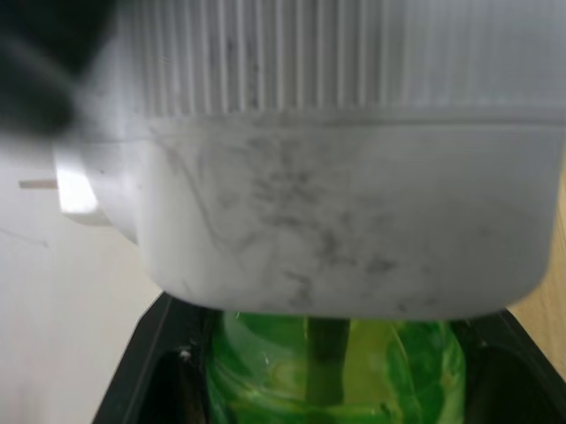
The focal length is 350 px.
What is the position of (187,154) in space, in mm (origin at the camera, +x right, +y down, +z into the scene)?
(-15, -9, 57)

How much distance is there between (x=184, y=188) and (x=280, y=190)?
1.9cm

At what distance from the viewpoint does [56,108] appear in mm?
89

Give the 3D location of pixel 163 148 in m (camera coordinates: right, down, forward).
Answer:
(-0.016, -0.008, 0.049)

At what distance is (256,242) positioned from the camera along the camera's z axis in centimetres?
7.3

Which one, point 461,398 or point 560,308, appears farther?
point 560,308

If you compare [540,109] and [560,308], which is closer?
[540,109]

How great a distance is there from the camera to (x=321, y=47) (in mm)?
66

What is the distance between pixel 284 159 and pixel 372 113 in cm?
2.0

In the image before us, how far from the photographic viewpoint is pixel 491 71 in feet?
0.216

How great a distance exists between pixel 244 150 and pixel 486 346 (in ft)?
0.188

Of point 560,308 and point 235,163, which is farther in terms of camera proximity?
point 560,308

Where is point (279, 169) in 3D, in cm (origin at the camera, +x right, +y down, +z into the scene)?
(0.0, -0.8, 7.0)

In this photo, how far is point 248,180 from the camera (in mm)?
69

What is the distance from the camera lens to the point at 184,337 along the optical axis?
61mm

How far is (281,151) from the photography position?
0.230 feet

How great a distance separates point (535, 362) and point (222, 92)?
75mm

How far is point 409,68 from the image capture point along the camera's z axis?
0.222 feet

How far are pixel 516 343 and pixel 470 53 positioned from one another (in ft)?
0.178

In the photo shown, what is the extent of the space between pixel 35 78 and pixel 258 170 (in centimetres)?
7.7

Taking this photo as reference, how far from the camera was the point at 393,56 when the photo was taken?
6.7cm
